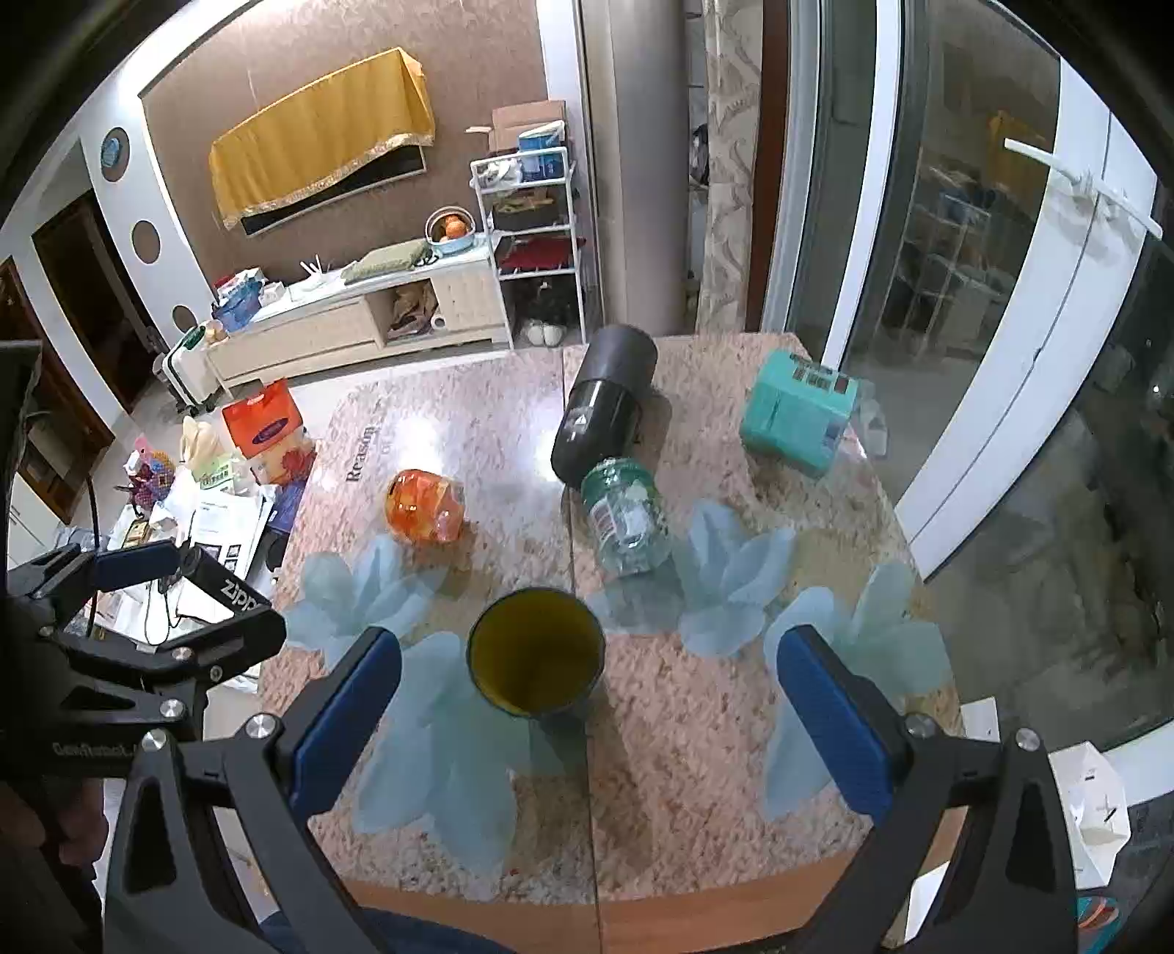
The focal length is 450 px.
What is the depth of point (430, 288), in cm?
178.1
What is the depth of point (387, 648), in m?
0.100
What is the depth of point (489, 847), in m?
0.251
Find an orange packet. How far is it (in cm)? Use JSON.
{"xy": [425, 505], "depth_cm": 36.1}
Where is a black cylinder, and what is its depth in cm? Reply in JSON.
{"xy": [602, 404], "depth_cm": 39.5}
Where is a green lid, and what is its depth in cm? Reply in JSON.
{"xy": [619, 473], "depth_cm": 35.6}
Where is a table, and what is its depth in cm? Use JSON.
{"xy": [660, 770], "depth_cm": 28.0}
